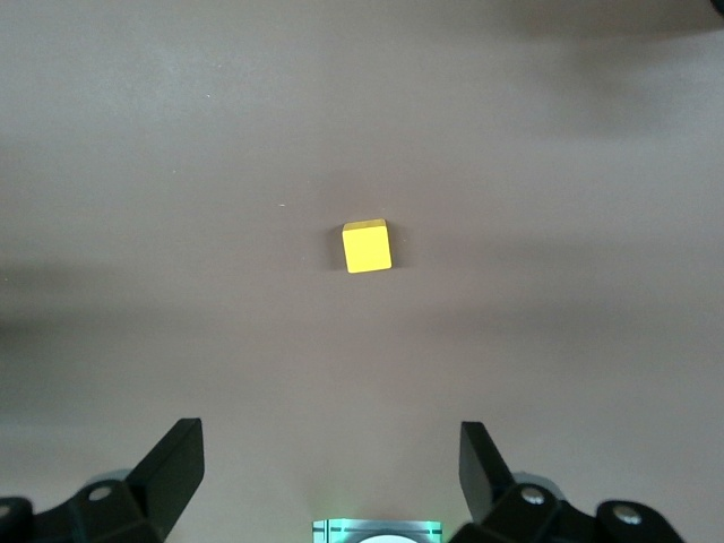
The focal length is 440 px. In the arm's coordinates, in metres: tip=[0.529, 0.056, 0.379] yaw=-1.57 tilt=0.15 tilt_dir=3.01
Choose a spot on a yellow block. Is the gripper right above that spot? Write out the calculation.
Yellow block: pixel (365, 240)
Where the gripper would land: (357, 249)
Error right in the image ≈ 0.010 m
Error up in the image ≈ 0.010 m
Image right, in the arm's axes = (cos(yaw), sin(yaw)) = (cos(-1.57), sin(-1.57)) = (0.001, -1.000)
Image up, in the arm's axes = (-sin(yaw), cos(yaw)) = (1.000, 0.001)
Move = error right · image right + error up · image up = 0.010 · (0.001, -1.000) + 0.010 · (1.000, 0.001) = (0.010, -0.010) m
Goal = tip + move = (0.529, 0.056) + (0.010, -0.010) = (0.539, 0.046) m
Distance to move = √(0.010² + (-0.010)²) = 0.014 m
Lined up (within 0.02 m)? 0.014 < 0.02, so yes
